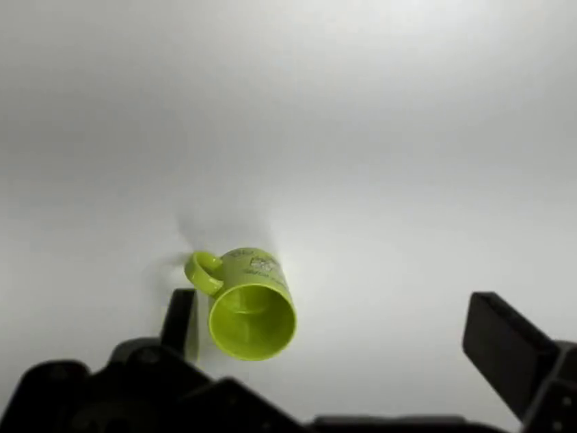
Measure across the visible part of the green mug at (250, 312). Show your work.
True size: about 11.7 cm
Opposite edges: (226, 253), (269, 357)
Size in the image = sqrt((269 - 226)^2 + (357 - 253)^2) = 113 px
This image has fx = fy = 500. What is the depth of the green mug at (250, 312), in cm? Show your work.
Depth = focal length * true size / size in the image = 500 * 11.7 / 113 = 51.8 cm
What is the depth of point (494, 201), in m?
0.542
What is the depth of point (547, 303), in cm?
59.5
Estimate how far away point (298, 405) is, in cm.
63.8
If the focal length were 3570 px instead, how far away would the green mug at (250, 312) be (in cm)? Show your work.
Depth = focal length * true size / size in the image = 3570 * 11.7 / 113 = 369.6 cm
